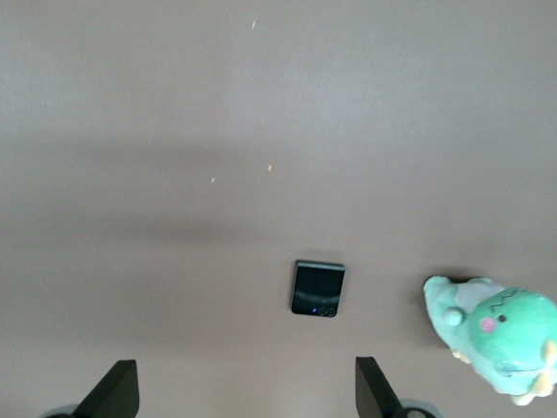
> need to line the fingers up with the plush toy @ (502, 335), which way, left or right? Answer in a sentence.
Relative to my fingers, the plush toy @ (502, 335) is on my right.
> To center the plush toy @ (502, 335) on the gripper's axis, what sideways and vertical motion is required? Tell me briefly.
Shift 10.6 inches right and 3.3 inches down.
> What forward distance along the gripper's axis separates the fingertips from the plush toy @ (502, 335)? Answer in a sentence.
The plush toy @ (502, 335) lies ahead of the gripper tips, along the gripper axis, by 9.2 inches.
